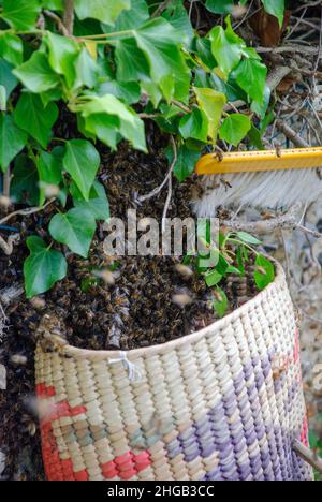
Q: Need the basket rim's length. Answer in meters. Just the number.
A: 0.34
